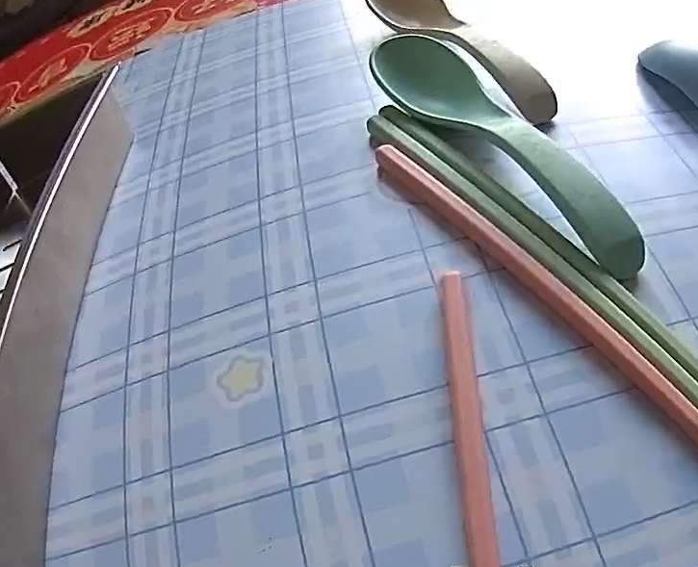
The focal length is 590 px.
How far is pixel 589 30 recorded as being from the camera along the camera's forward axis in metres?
0.268

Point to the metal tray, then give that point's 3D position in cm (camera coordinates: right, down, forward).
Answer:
[10, 409], at (-10.1, 2.9, 15.1)

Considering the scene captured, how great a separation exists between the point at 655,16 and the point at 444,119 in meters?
0.170

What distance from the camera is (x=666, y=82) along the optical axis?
0.747 feet

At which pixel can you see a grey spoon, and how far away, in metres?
[463,34], 0.241 metres

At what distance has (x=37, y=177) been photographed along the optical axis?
11.56 inches

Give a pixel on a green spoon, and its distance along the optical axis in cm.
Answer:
(492, 130), 19.0 cm

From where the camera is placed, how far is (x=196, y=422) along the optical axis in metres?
0.163

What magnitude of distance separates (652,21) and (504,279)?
0.686ft

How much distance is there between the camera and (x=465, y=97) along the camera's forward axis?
21.9 centimetres

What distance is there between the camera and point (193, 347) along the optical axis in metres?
0.182

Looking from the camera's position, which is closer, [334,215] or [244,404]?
[244,404]

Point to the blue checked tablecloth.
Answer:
(262,524)

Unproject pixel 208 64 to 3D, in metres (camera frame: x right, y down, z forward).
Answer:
(-0.085, -0.129, 0.323)

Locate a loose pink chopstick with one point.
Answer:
[468,409]

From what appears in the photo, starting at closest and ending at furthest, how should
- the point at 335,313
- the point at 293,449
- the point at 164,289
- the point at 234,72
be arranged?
the point at 293,449
the point at 335,313
the point at 164,289
the point at 234,72

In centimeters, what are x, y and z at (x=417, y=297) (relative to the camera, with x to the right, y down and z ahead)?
(2.0, 0.4, 17.2)

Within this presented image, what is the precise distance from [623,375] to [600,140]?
0.345ft

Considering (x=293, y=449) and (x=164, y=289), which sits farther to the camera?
(x=164, y=289)

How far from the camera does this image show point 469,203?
7.40 inches

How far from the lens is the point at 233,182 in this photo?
0.234 m

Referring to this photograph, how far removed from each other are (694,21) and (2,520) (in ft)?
1.224
